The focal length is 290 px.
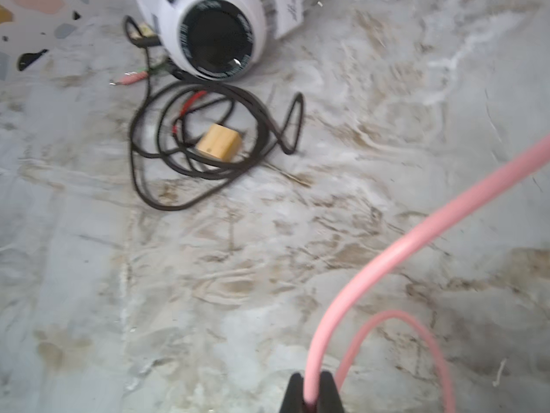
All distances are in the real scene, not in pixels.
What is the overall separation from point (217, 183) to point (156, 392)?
0.161 m

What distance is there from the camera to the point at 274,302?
8.58 inches

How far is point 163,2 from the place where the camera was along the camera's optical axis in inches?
10.56

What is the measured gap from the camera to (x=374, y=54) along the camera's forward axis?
300mm

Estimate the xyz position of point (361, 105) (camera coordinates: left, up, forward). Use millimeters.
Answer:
(-84, 90, 275)

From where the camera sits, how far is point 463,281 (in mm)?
187

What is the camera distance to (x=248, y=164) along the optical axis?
0.880 feet

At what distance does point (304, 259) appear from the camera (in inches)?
8.90

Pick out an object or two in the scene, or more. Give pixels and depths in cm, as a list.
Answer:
- small wooden block (218, 143): 28.2 cm
- white headphones (211, 30): 27.6 cm

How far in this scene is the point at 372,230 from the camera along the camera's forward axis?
220 millimetres

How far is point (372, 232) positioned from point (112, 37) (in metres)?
0.428

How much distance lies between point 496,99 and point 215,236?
27.0 centimetres

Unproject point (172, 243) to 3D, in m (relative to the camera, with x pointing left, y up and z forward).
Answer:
(0.086, -0.031, 0.265)

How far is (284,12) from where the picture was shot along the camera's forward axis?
30.4 cm

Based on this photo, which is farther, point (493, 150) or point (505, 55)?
point (505, 55)

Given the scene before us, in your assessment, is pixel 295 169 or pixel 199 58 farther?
pixel 199 58

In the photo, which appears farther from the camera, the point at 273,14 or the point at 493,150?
the point at 273,14

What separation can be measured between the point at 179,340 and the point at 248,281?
2.53 inches
